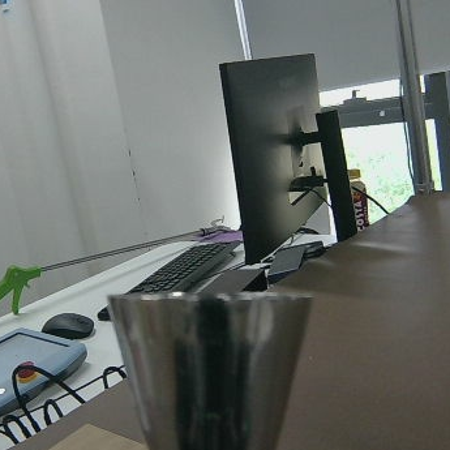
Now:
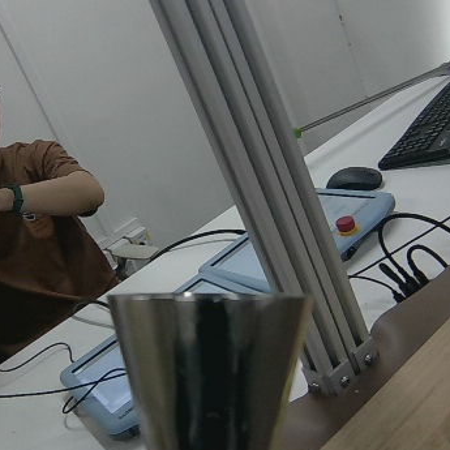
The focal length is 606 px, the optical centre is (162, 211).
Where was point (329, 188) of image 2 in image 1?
[41, 331]
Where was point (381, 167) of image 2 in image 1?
[99, 317]
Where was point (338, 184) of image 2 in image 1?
[51, 328]
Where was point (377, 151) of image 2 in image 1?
[106, 302]
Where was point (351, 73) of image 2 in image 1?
[138, 225]
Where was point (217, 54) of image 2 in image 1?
out of view
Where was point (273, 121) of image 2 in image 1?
out of view
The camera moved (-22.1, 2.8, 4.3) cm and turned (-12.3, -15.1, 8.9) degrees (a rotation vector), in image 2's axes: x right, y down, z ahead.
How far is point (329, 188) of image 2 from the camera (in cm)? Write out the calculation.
In image 1: (41, 331)
Lens distortion: small
Corrected for the turn = (41, 331) rotated by (12.3, 15.1, -8.9) degrees = (212, 203)
Shift in x = 212 - 329 = -117 px
Pixels from centre = 212 - 162 = 50 px
Depth = (focal length * move right - pixels from centre * move ahead) / shift = (606 * (-22.1) - 50 * 4.3) / (-117) = (-13392.6 - 215) / (-117) = -13607.6 / (-117) = 116.3 cm
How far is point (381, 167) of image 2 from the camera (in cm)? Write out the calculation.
In image 1: (99, 317)
Lens distortion: small
Corrected for the turn = (99, 317) rotated by (12.3, 15.1, -8.9) degrees = (267, 182)
Shift in x = 267 - 381 = -114 px
Pixels from centre = 267 - 162 = 105 px
Depth = (focal length * move right - pixels from centre * move ahead) / shift = (606 * (-22.1) - 105 * 4.3) / (-114) = (-13392.6 - 451.5) / (-114) = -13844.1 / (-114) = 121.4 cm
